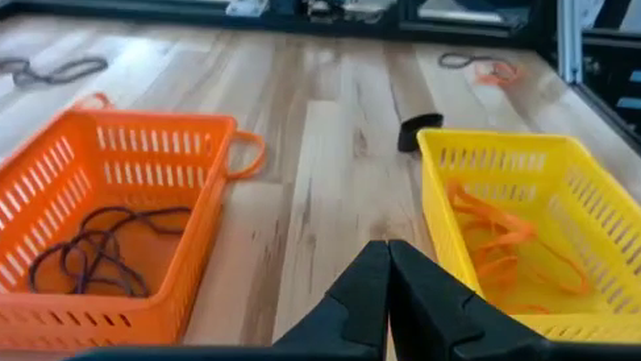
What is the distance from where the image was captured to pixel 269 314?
23.0 centimetres

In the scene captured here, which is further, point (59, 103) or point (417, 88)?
point (417, 88)

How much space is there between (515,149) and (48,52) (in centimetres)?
51.4

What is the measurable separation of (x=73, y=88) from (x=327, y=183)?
28.8 cm

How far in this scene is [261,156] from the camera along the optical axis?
13.72 inches

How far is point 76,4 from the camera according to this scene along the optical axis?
2.009ft

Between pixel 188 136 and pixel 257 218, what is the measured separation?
70 millimetres

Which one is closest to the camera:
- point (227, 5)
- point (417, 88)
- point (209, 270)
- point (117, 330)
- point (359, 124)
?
point (117, 330)

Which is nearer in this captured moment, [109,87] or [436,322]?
[436,322]

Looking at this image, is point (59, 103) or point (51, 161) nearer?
point (51, 161)

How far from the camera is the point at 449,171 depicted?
291mm

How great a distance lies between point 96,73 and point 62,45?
104 mm

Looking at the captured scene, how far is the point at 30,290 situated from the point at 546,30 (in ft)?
2.101

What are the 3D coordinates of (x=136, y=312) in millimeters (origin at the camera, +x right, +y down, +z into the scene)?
(-70, 51, 167)

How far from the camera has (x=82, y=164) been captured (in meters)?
0.292

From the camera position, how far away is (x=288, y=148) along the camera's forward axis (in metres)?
0.366

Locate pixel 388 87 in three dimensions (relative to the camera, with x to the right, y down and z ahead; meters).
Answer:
(0.077, -0.103, 0.472)

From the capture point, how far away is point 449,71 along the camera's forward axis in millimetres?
520

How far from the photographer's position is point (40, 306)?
0.168 m

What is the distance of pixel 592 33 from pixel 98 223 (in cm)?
68.2

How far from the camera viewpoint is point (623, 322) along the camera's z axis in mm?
166

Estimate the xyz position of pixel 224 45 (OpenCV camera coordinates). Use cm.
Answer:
(-12.1, -17.1, 55.4)

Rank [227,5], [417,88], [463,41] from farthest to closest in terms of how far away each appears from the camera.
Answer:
1. [227,5]
2. [463,41]
3. [417,88]
